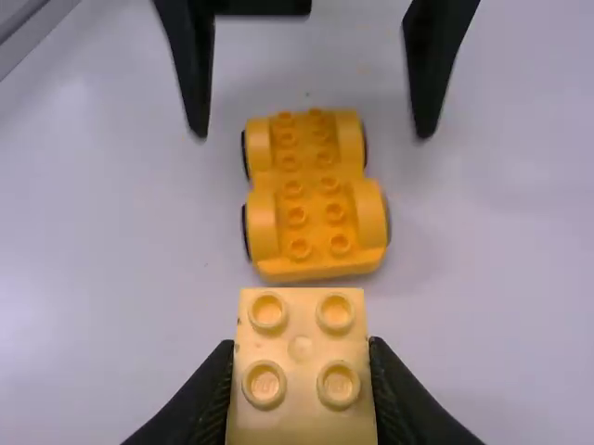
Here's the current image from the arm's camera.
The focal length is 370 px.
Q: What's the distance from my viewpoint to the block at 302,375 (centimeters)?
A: About 8.3 centimeters
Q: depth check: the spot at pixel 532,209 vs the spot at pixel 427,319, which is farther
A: The spot at pixel 532,209
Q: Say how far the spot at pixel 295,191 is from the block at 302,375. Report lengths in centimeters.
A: About 8.9 centimeters
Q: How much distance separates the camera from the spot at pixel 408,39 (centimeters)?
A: About 17.5 centimeters
